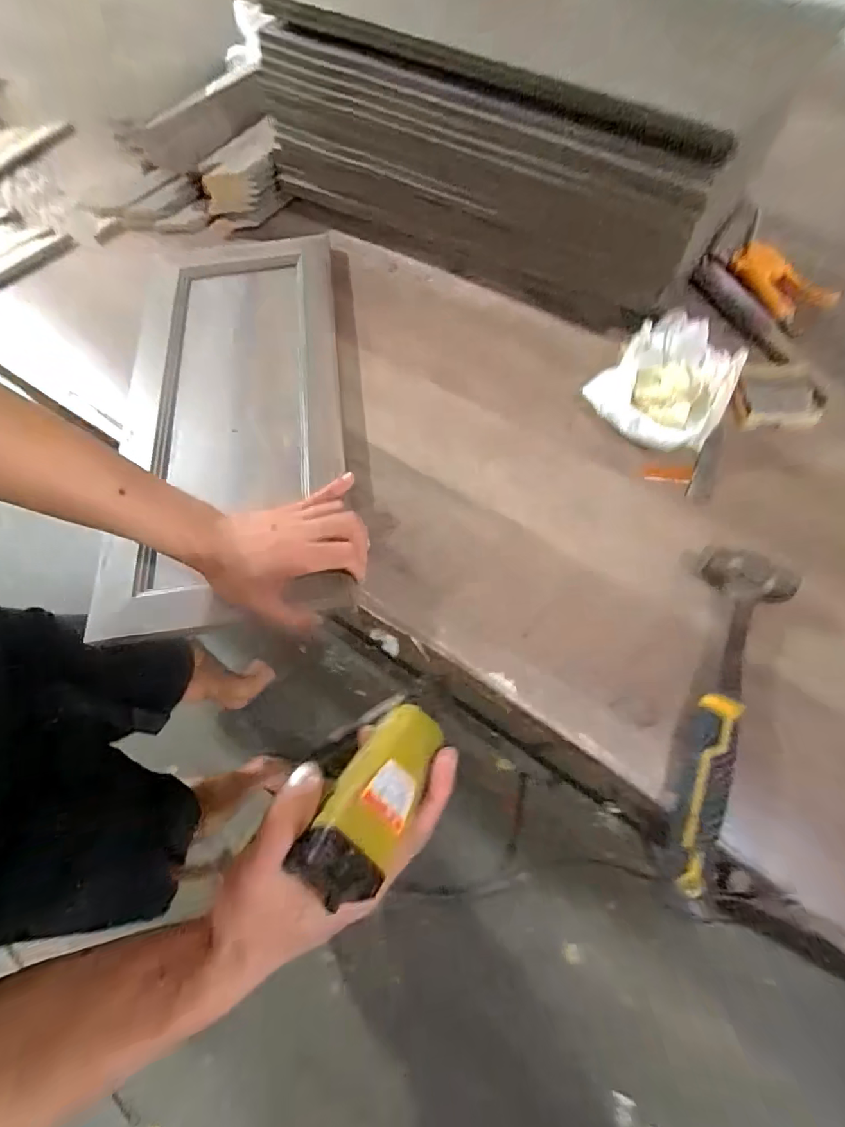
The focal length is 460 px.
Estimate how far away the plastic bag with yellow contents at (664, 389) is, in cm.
47.8
